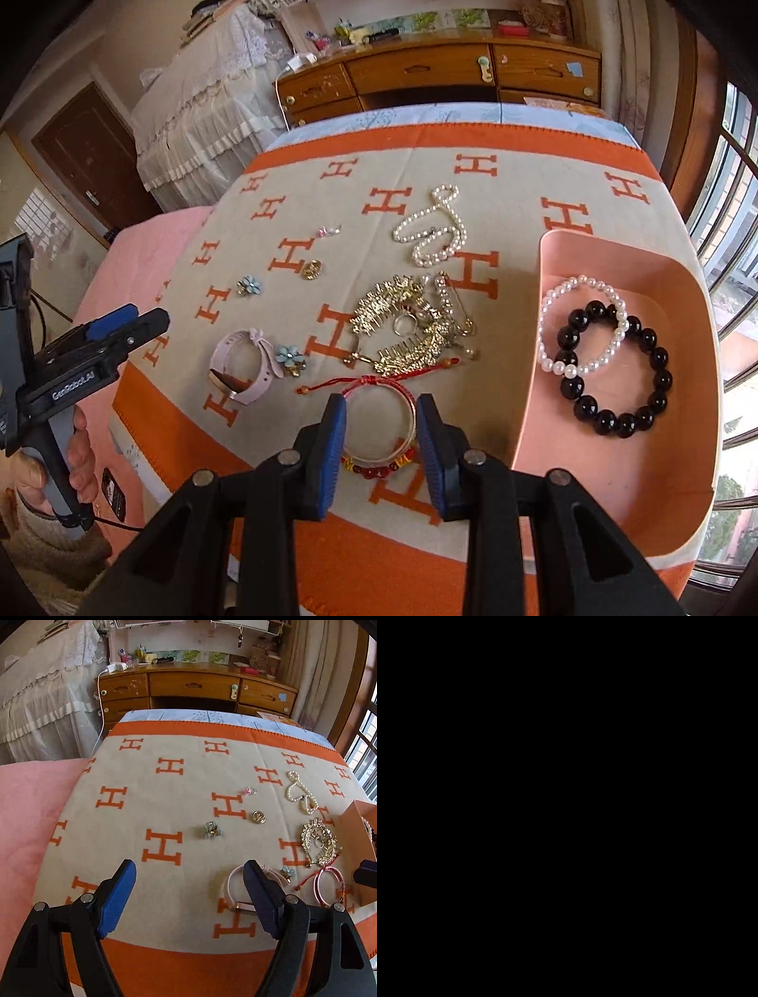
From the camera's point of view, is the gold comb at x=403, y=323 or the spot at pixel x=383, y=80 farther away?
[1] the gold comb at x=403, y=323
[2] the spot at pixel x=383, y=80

2

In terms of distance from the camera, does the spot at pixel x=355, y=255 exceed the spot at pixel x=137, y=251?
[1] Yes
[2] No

2

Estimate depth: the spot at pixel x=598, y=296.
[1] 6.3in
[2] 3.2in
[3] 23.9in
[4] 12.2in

1

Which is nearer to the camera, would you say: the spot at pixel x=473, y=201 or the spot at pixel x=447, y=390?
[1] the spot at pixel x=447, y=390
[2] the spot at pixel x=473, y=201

1

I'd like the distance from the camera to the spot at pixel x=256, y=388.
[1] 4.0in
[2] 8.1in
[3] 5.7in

2

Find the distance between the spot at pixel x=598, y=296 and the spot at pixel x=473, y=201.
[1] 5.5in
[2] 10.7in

1

